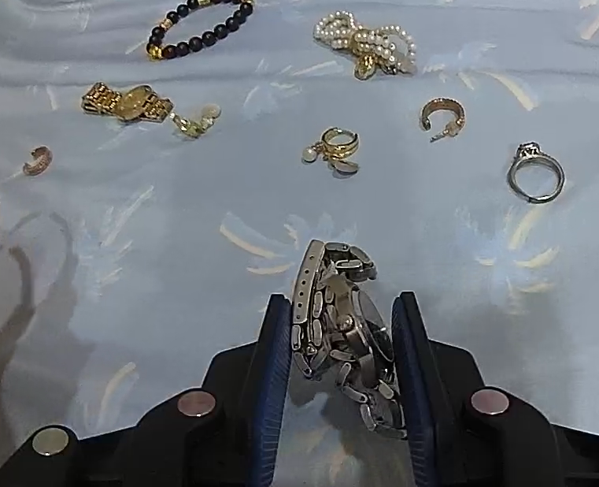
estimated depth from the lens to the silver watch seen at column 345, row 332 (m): 0.116
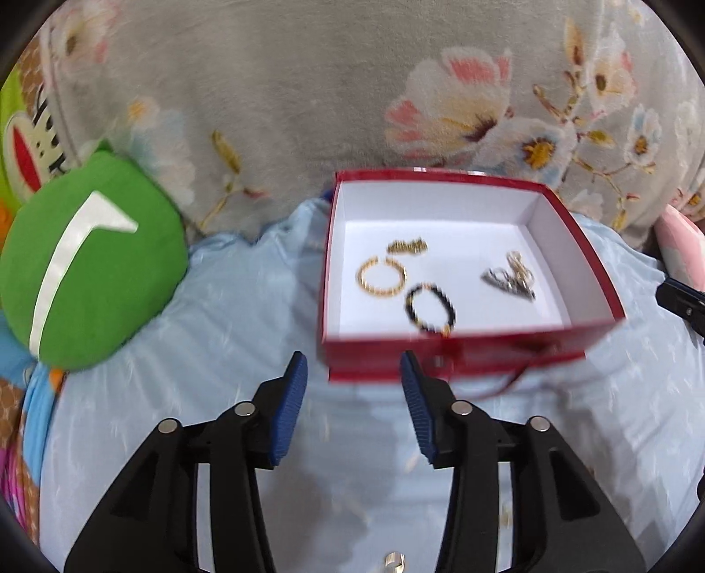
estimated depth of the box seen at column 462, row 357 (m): 0.216
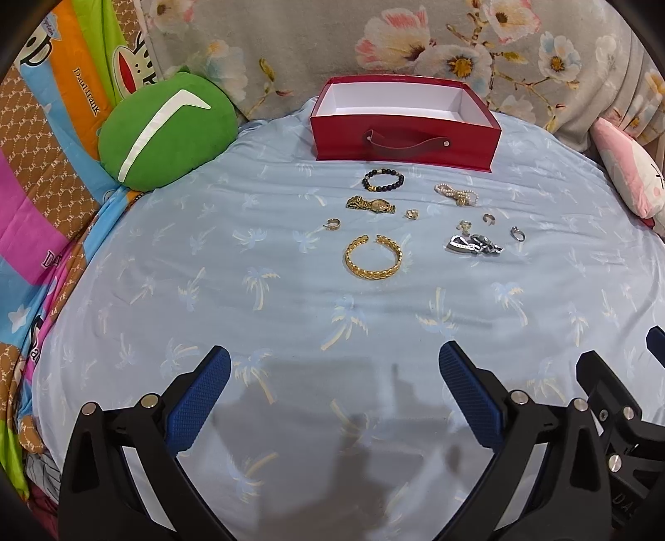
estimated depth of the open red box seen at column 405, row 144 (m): 0.380
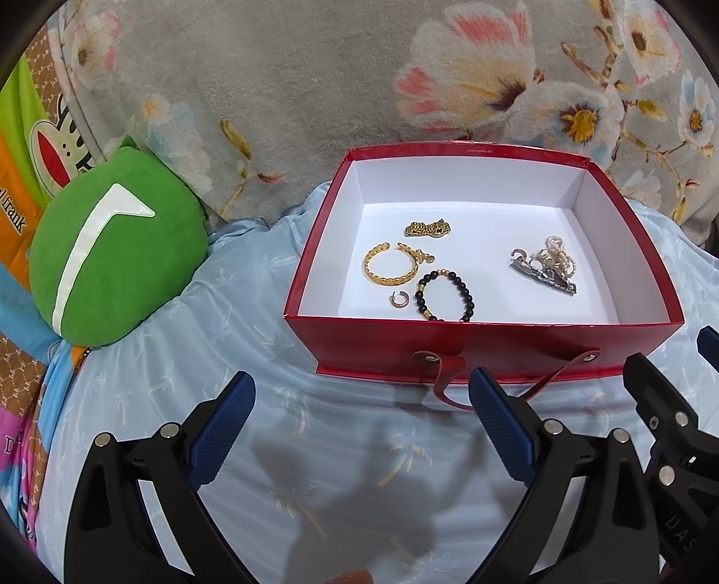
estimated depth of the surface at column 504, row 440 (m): 0.071
